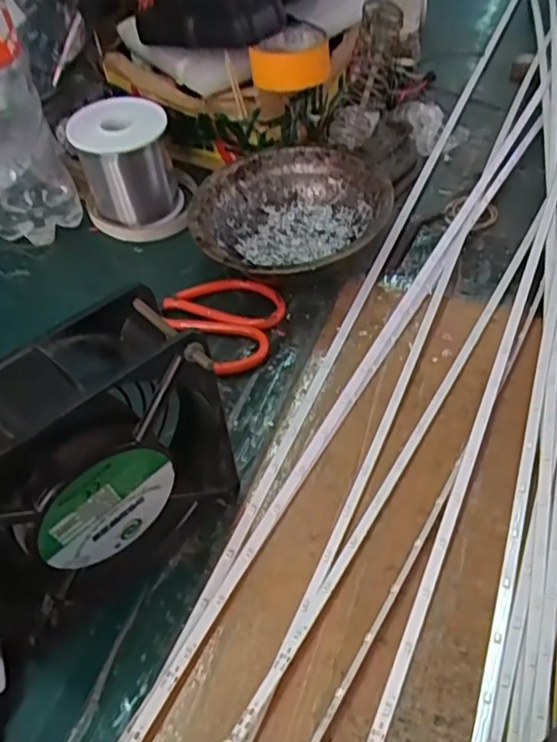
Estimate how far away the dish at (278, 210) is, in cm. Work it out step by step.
Endpoints: (187, 220), (394, 200)
Physical span ≈ 13.7 cm
Span in the image = √((394 − 187)² + (220 − 200)²) = 208 px
Focal length ≈ 640 px
Distance from the camera = focal length × physical span ÷ span in the image = 640 × 13.7 ÷ 208 = 42.2 cm
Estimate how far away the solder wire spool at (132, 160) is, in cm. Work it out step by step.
Endpoints: (110, 98), (141, 242)
Physical span ≈ 10.2 cm
Span in the image = √((141 − 110)² + (242 − 98)²) = 147 px
Distance from the camera = focal length × physical span ÷ span in the image = 640 × 10.2 ÷ 147 = 44.4 cm
